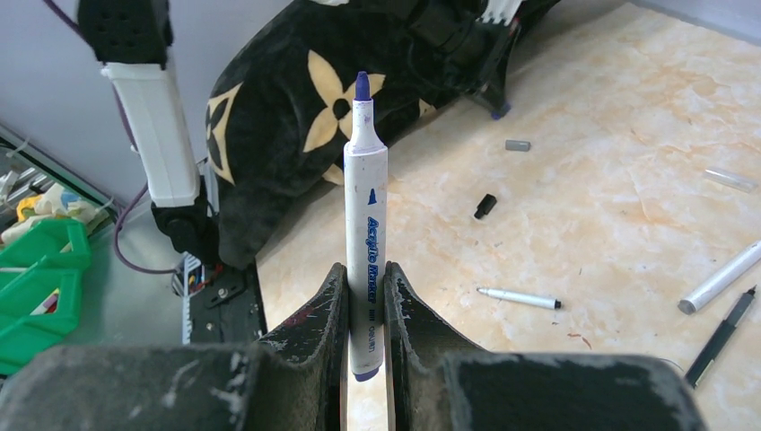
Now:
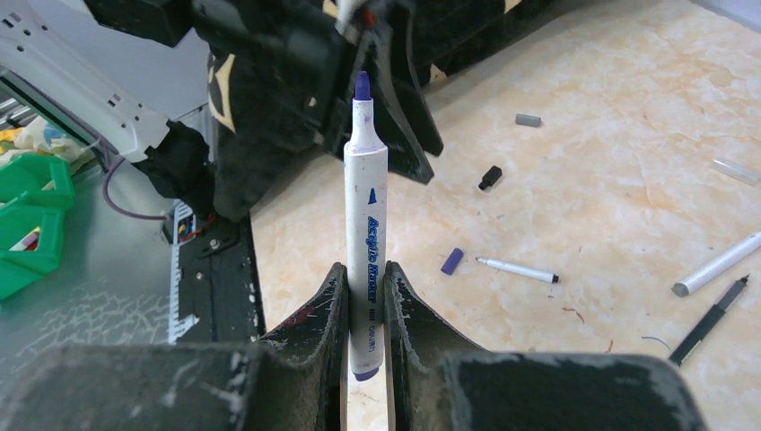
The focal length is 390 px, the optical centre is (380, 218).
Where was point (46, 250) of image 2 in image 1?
[65, 311]
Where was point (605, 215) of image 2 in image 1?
[602, 235]
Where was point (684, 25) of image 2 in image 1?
[662, 38]
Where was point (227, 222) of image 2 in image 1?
[233, 270]
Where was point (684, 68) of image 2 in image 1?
[667, 80]
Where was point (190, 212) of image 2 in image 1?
[199, 263]
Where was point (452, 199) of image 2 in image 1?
[450, 231]
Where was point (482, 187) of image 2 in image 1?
[478, 216]
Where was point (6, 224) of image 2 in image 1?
[28, 288]
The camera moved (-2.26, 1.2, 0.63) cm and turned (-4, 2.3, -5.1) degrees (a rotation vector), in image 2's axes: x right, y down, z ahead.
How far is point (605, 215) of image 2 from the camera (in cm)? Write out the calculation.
In image 1: (602, 235)
Lens distortion: small
With the camera's turn undone = (602, 235) rotated by (4, -2.3, 5.1) degrees = (580, 226)
Parallax in x = 580 − 605 = -25 px
Pixels from centre = 580 − 380 = 200 px
Depth = (focal length × move right − pixels from centre × move ahead) ÷ parallax = (390 × (-2.26) − 200 × 0.63) ÷ (-25) = (-881.4 − 126) ÷ (-25) = -1007.4 ÷ (-25) = 40.3 cm
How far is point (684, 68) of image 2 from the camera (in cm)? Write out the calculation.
In image 1: (667, 80)
Lens distortion: small
With the camera's turn undone = (667, 80) rotated by (4, -2.3, 5.1) degrees = (662, 79)
Parallax in x = 662 − 684 = -22 px
Pixels from centre = 662 − 380 = 282 px
Depth = (focal length × move right − pixels from centre × move ahead) ÷ parallax = (390 × (-2.26) − 282 × 0.63) ÷ (-22) = (-881.4 − 177.66) ÷ (-22) = -1059.06 ÷ (-22) = 48.1 cm
